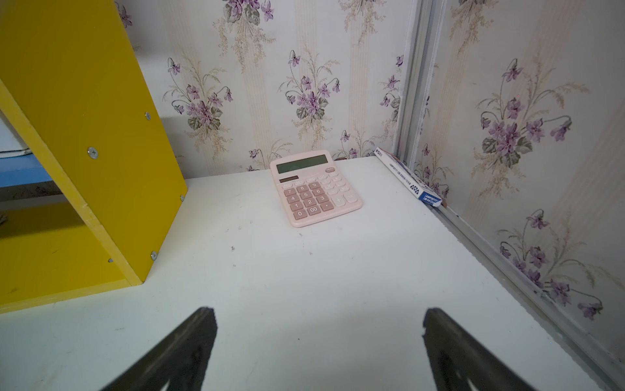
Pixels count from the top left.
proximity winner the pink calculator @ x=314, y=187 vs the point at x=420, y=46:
pink calculator @ x=314, y=187
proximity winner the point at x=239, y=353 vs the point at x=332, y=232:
point at x=239, y=353
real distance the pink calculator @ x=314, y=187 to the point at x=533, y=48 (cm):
32.9
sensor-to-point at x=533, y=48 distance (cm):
27.1
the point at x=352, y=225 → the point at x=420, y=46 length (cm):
35.6
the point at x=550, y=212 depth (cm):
26.8
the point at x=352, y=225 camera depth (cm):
31.8
